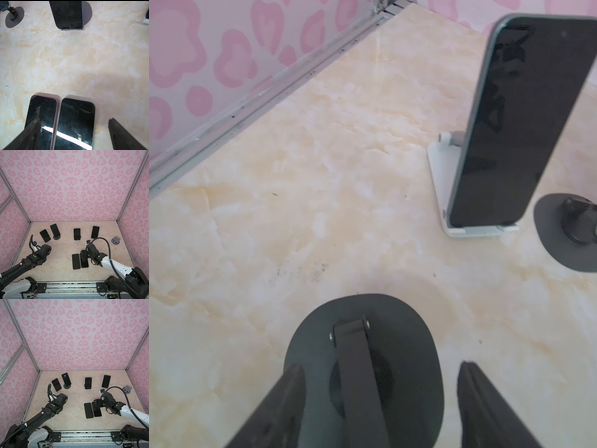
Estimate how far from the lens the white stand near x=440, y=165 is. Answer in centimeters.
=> 28.8cm.
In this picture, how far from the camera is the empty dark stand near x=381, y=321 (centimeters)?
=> 14.8cm.
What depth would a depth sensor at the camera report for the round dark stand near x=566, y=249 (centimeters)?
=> 25.6cm.
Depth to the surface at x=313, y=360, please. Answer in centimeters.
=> 14.3cm.
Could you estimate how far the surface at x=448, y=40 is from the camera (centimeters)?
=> 41.0cm.
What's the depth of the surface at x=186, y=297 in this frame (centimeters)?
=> 22.1cm.
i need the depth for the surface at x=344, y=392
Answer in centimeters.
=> 11.5cm.
